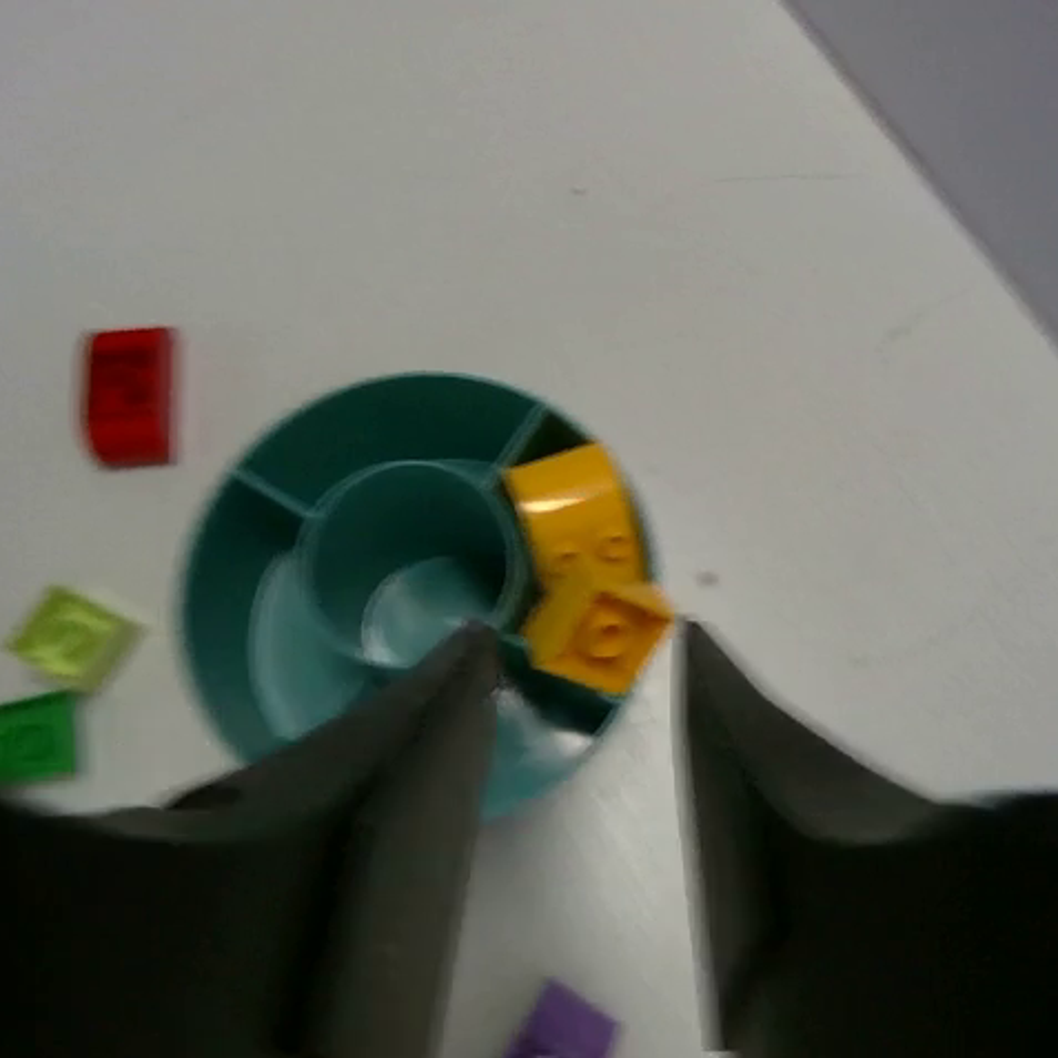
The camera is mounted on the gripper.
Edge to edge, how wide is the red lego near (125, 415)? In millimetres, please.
Approx. 35 millimetres
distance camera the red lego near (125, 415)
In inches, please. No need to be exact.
Approx. 14 inches
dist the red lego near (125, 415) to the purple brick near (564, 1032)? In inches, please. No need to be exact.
Approx. 12 inches
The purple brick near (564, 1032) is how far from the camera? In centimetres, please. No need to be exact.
Approx. 31 centimetres
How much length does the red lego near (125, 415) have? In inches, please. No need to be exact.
Approx. 2 inches
